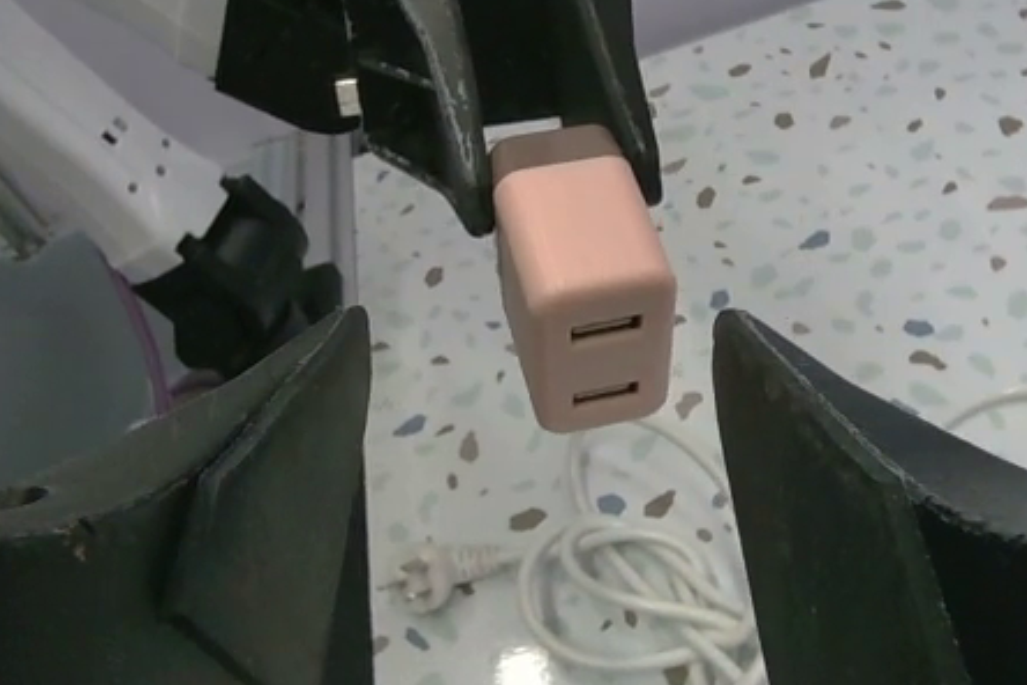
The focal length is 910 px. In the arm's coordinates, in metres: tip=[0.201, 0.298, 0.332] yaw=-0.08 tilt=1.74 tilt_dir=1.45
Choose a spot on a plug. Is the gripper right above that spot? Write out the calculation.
Plug: at (588, 288)
Spot straight below the gripper: (539, 331)
Gap right in the picture ~ 0.009 m
Gap up in the picture ~ 0.003 m
Picture right, in the arm's axes = (cos(yaw), sin(yaw)) = (cos(-0.08), sin(-0.08)) = (0.997, -0.080)
Picture up, in the arm's axes = (-sin(yaw), cos(yaw)) = (0.080, 0.997)
Move = gap right * picture right + gap up * picture up = 0.009 * (0.997, -0.080) + 0.003 * (0.080, 0.997) = (0.009, 0.002) m
Goal = tip + move = (0.201, 0.298) + (0.009, 0.002) = (0.210, 0.300) m
Distance to move = sqrt(0.009**2 + 0.002**2) = 0.009 m
Lined up (within 0.02 m)? 0.009 < 0.02, so yes
